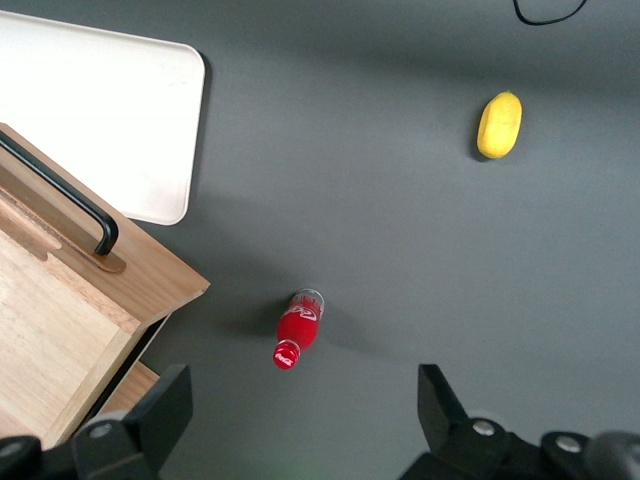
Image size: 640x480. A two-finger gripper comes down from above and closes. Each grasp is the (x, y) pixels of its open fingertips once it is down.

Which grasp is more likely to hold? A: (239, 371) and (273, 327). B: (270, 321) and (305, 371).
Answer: B

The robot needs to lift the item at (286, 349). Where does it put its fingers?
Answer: [[269, 339], [309, 354]]

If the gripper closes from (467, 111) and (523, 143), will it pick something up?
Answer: Yes

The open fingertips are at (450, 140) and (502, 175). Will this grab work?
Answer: No

